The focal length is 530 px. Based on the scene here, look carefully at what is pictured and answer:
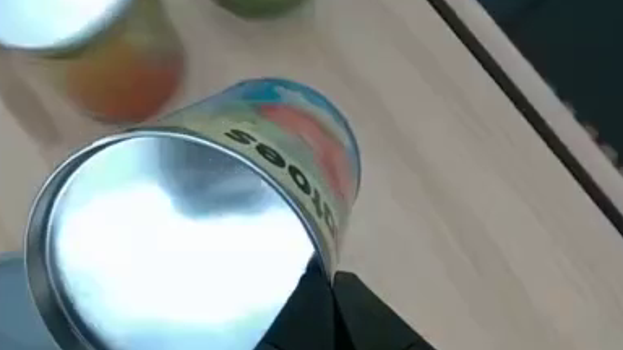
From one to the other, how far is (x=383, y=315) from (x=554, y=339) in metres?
0.22

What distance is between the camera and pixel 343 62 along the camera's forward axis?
290mm

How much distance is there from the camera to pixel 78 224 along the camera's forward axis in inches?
4.82

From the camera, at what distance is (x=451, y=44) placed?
0.30 m

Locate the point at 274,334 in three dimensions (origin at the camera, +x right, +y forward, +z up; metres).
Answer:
(-0.005, 0.075, -0.023)

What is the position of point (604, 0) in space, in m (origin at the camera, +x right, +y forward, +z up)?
(0.515, 0.989, 0.307)

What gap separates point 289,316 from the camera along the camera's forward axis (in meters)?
0.08

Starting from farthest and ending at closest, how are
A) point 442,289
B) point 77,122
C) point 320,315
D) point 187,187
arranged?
1. point 77,122
2. point 442,289
3. point 187,187
4. point 320,315

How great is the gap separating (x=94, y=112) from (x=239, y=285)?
0.19 meters

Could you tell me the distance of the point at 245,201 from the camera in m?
0.12

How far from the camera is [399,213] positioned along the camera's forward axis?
10.83 inches

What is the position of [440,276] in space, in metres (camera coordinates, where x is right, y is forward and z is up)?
(0.065, 0.270, -0.052)

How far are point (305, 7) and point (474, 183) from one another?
0.436 ft

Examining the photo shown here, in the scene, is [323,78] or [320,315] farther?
[323,78]

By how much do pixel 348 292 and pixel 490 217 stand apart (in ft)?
0.66

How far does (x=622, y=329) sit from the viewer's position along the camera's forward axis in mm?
269

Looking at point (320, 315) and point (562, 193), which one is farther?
point (562, 193)

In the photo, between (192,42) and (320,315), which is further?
(192,42)

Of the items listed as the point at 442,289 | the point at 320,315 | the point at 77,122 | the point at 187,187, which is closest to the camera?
the point at 320,315

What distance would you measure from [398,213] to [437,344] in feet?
0.23

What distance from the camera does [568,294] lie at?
10.70 inches

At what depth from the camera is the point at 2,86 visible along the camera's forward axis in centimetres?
32.4

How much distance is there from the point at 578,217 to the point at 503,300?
0.191 ft
